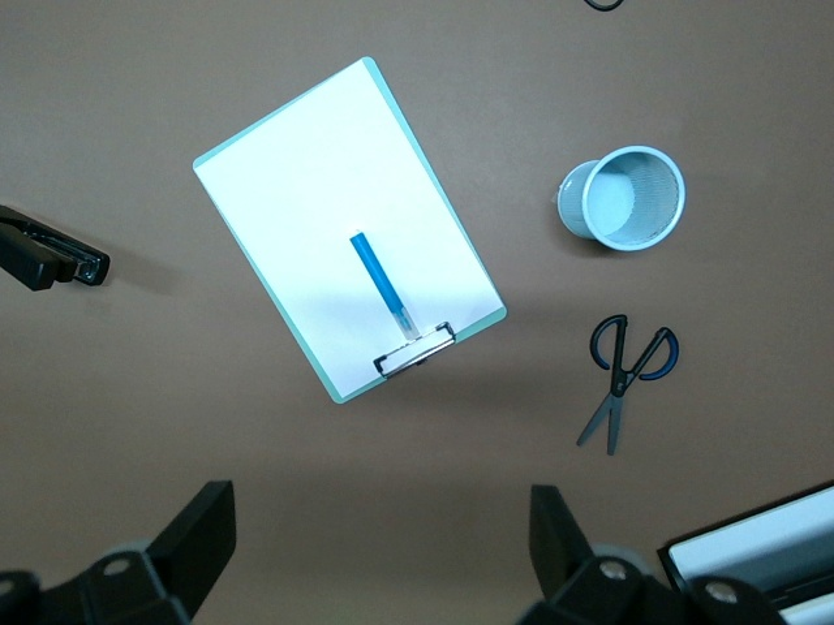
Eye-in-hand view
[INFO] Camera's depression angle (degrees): 80
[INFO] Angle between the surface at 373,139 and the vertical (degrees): 90
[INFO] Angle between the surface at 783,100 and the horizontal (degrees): 0
